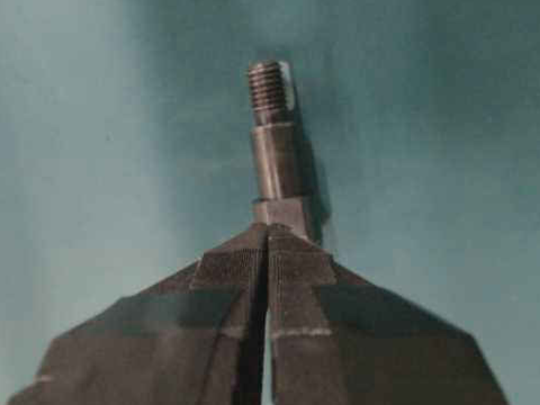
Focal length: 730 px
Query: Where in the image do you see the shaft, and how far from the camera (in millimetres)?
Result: 276,150, 226 mm
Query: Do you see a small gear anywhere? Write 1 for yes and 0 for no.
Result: 0
